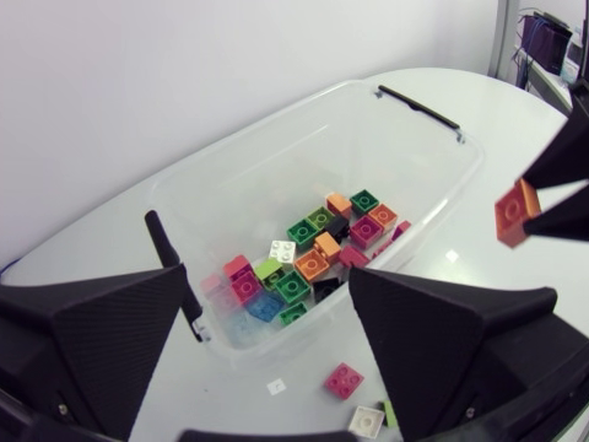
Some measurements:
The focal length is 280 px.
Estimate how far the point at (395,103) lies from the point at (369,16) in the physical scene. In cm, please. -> 46.9cm.
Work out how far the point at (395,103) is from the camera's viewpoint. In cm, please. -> 27.2cm.
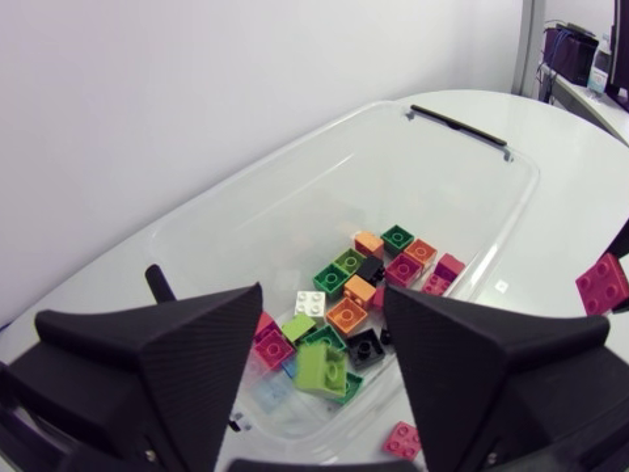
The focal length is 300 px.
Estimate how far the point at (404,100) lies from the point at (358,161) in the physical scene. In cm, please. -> 48.9cm.
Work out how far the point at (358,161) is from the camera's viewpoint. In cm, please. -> 30.5cm.
